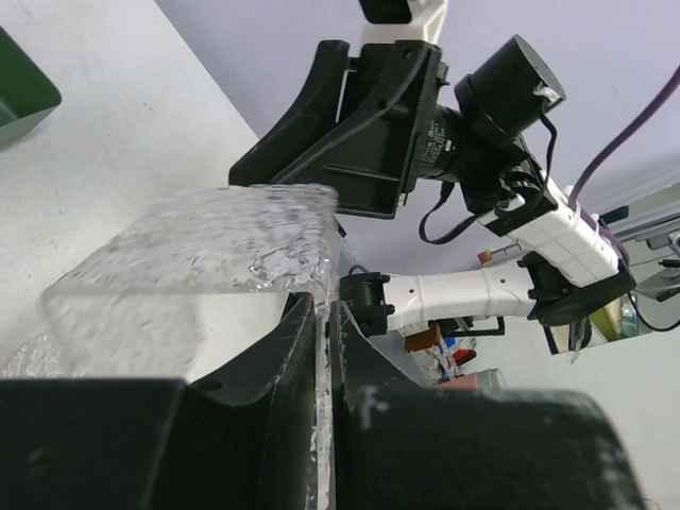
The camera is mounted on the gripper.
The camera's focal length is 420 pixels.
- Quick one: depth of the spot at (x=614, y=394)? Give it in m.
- 2.226 m.
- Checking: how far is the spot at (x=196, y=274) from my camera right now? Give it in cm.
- 11.8 cm.
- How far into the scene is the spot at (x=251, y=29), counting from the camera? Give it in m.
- 0.649 m.
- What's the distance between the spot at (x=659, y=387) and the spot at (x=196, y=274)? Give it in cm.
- 273.2 cm.
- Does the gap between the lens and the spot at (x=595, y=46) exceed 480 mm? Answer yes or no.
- Yes.
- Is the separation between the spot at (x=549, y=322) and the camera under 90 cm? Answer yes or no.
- Yes.
